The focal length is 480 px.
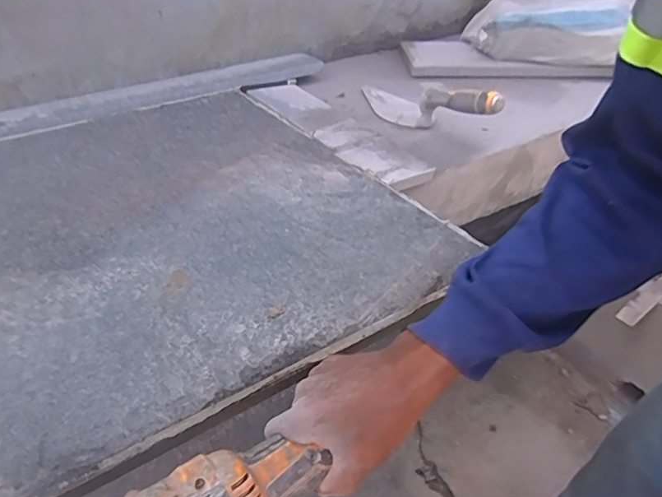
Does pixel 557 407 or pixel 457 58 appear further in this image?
pixel 557 407

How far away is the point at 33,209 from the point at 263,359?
0.362 meters

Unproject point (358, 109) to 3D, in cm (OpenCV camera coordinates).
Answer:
(4.2, -24.5, 92.7)

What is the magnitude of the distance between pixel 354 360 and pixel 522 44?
909 millimetres

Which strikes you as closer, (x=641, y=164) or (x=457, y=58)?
(x=641, y=164)

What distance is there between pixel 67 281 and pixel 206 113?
44.6 centimetres

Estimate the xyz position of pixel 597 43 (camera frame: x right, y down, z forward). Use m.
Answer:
(0.491, -0.377, 1.045)

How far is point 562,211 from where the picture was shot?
0.366 m

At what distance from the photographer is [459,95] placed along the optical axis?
2.611 ft

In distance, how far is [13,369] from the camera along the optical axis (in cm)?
36.7

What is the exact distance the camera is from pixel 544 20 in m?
1.036

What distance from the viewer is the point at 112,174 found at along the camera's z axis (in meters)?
0.634

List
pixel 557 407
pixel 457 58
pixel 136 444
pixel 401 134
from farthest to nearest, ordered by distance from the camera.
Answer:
pixel 557 407
pixel 457 58
pixel 401 134
pixel 136 444

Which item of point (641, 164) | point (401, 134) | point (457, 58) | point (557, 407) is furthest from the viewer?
point (557, 407)

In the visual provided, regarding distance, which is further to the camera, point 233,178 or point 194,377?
point 233,178

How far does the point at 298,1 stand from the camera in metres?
0.997

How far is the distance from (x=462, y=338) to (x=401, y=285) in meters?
0.166

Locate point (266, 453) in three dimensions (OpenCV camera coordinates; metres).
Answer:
(-0.048, 0.151, 0.336)

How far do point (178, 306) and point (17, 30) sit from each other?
57.6 cm

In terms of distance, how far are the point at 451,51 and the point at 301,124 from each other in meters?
0.493

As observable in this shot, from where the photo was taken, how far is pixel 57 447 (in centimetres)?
31.9

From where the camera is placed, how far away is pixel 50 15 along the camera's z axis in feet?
2.451

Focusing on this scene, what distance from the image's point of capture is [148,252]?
19.99 inches
